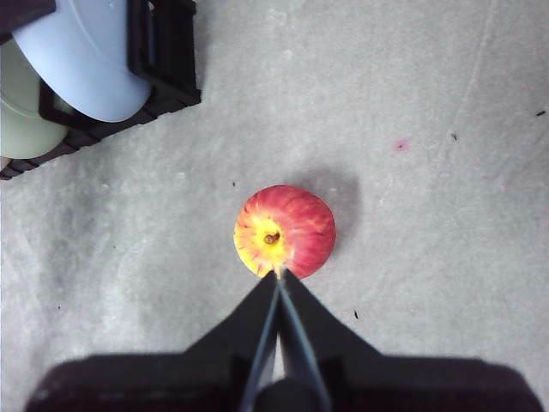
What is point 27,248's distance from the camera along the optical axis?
0.553 meters

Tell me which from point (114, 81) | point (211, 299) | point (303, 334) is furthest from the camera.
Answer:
point (211, 299)

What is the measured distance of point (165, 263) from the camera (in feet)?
1.343

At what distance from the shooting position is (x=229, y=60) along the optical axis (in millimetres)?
399

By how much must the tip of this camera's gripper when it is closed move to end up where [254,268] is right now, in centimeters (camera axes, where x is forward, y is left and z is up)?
(14.9, 2.0, -2.1)

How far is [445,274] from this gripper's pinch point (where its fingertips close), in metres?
0.180

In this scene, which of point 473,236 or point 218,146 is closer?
point 473,236

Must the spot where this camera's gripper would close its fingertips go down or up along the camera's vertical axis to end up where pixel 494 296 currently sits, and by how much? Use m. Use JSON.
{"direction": "down", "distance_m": 0.034}

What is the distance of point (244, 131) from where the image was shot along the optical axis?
1.240ft

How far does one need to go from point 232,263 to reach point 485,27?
279 mm

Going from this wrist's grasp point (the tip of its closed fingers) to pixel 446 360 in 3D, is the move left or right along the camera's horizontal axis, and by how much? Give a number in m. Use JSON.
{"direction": "right", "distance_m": 0.025}

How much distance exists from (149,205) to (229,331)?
0.373 metres

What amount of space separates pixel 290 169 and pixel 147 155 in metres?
0.191

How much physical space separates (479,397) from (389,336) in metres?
0.247

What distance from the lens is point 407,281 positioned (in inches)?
11.12

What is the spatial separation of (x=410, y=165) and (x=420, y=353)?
135 millimetres

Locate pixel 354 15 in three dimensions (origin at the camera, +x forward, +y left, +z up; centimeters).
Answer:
(33.3, -6.3, 16.2)

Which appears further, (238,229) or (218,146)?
(218,146)

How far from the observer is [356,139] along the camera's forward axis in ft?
1.042

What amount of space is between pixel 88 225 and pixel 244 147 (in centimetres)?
24.7

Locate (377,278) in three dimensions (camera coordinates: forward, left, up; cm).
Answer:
(29.4, -7.3, -5.6)

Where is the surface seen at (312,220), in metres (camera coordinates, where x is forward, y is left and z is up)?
(0.266, -0.022, -0.011)

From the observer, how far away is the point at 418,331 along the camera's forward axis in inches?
10.82

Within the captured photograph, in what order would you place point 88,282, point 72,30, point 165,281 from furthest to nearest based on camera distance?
point 88,282
point 165,281
point 72,30

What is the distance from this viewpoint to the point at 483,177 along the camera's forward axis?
0.266 m

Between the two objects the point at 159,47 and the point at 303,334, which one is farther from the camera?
the point at 159,47

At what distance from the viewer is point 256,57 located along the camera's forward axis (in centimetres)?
38.1
